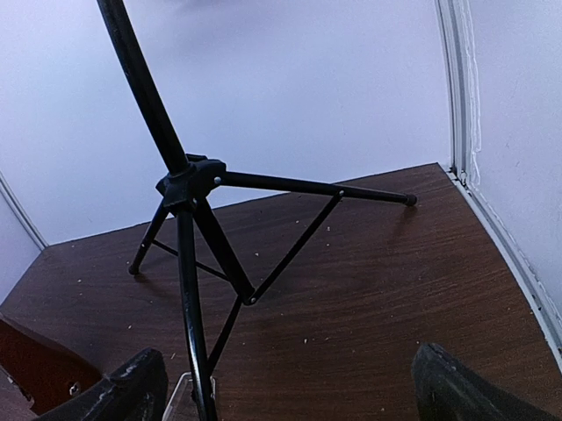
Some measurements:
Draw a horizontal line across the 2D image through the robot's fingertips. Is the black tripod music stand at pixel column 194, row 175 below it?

No.

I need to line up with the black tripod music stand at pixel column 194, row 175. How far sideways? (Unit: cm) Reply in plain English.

Centering the tool tip on the black tripod music stand at pixel column 194, row 175 calls for a sideways translation of 7.5cm to the left.

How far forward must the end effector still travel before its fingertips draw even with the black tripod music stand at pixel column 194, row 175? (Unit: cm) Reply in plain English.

The remaining forward travel before the fingers are even with the black tripod music stand at pixel column 194, row 175 is 16.2cm.

